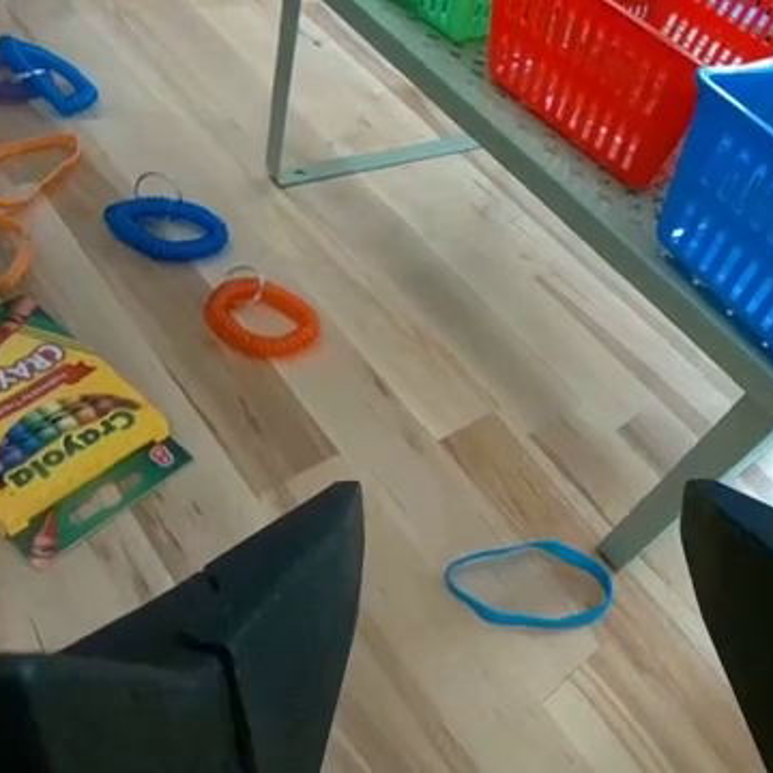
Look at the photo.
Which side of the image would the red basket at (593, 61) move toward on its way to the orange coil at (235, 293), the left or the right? Left
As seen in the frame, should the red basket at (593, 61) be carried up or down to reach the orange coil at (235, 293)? Down
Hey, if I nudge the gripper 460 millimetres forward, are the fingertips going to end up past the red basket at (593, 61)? Yes
